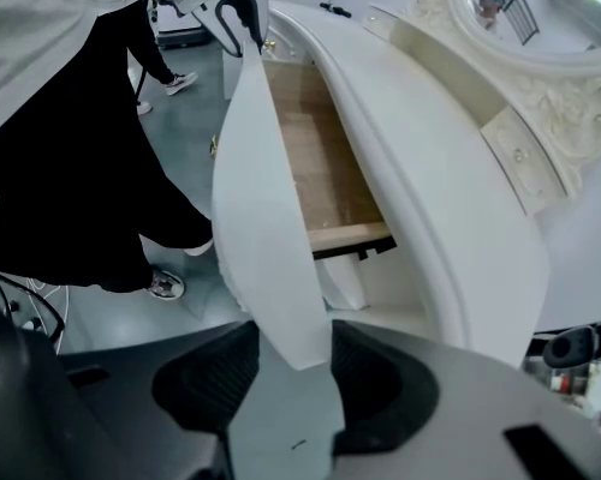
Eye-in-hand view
(1) So how far away from us is the panel at (x=257, y=197) in this picture?
Solution: 100 millimetres
(2) What is the depth value of the surface at (x=447, y=273)?
Solution: 82 millimetres
(3) I wonder if the surface at (x=233, y=78) is further away from the camera than the surface at (x=387, y=282). Yes or no?
Solution: Yes
